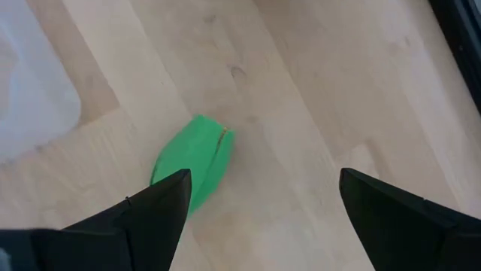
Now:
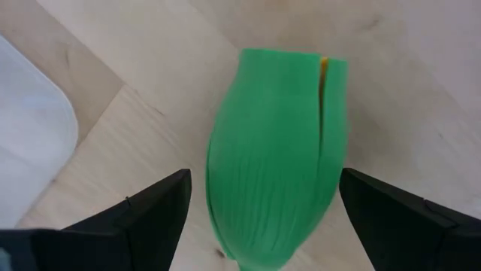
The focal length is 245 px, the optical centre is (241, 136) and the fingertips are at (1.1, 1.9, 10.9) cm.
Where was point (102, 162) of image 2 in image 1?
[84, 145]
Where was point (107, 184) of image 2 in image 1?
[81, 164]
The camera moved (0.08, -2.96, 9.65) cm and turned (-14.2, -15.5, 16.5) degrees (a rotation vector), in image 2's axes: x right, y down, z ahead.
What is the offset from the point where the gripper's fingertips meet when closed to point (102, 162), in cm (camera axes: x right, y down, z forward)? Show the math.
Match in image 1: (84, 145)
Lens distortion: small
Without the rotation = (84, 145) rotated by (14.2, 15.5, -16.5) degrees = (164, 117)
Shift in x = 164 - 102 = 62 px
Pixels from centre = 164 - 241 = -77 px
Depth = (focal length · move right - pixels from centre · move ahead) / shift = (245 · 0.08 - (-77) · 9.65) / 62 = (19.6 - (-743.05)) / 62 = 762.65 / 62 = 12.3 cm
Right of the camera = (x - centre x) · depth / focal length = (102 - 241) · 12.3 / 245 = -7.0 cm
Down from the camera = (y - centre y) · depth / focal length = (162 - 136) · 12.3 / 245 = 1.3 cm
Offset = (right, down, depth) - fingertips = (-7.0, 1.3, 12.3) - (1.1, 1.9, 10.9) = (-8.1, -0.6, 1.4) cm
Would the fingertips close on that exact spot? no
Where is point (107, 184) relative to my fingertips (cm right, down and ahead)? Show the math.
Match in image 1: (81, 164)
Lens distortion: small
Without the rotation = (81, 164) rotated by (14.2, 15.5, -16.5) degrees = (168, 134)
Shift in x = 168 - 107 = 61 px
Pixels from centre = 168 - 241 = -73 px
Depth = (focal length · move right - pixels from centre · move ahead) / shift = (245 · 0.08 - (-73) · 9.65) / 61 = (19.6 - (-704.45)) / 61 = 724.05 / 61 = 11.9 cm
Right of the camera = (x - centre x) · depth / focal length = (107 - 241) · 11.9 / 245 = -6.5 cm
Down from the camera = (y - centre y) · depth / focal length = (184 - 136) · 11.9 / 245 = 2.3 cm
Offset = (right, down, depth) - fingertips = (-6.5, 2.3, 11.9) - (1.1, 1.9, 10.9) = (-7.6, 0.4, 1.0) cm
Would the fingertips close on that exact spot? no
